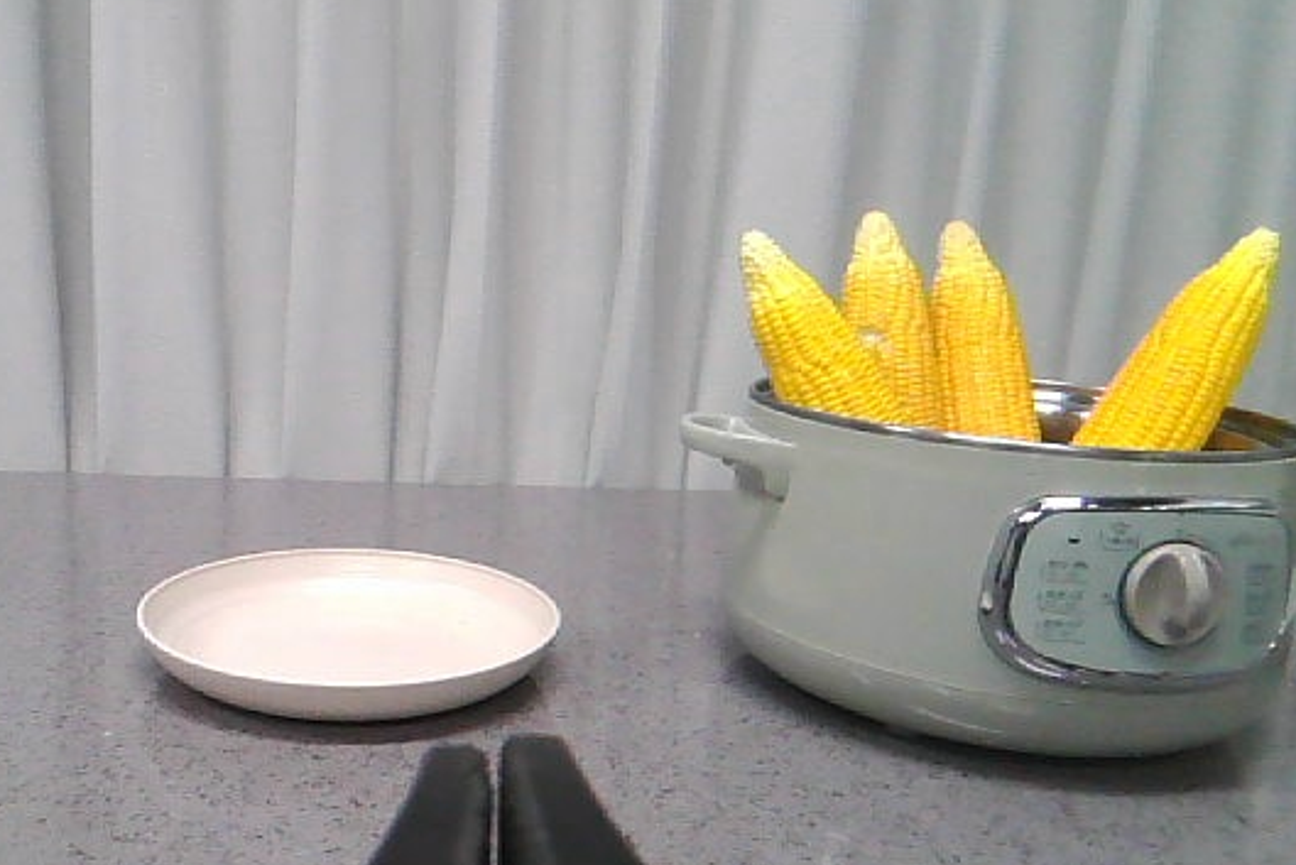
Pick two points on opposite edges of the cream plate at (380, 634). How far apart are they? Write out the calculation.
Physical span ≈ 19.0 cm
Endpoints: (143, 634), (554, 634)
Span in pixels = 554 - 143 = 411 px
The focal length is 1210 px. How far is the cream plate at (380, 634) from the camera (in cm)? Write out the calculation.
Depth = focal length × physical span / span in pixels = 1210 × 19.0 / 411 = 55.9 cm
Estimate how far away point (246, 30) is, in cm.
90.1
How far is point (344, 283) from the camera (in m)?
0.94
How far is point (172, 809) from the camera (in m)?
0.44
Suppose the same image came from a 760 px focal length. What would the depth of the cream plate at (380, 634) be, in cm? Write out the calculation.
Depth = focal length × physical span / span in pixels = 760 × 19.0 / 411 = 35.1 cm
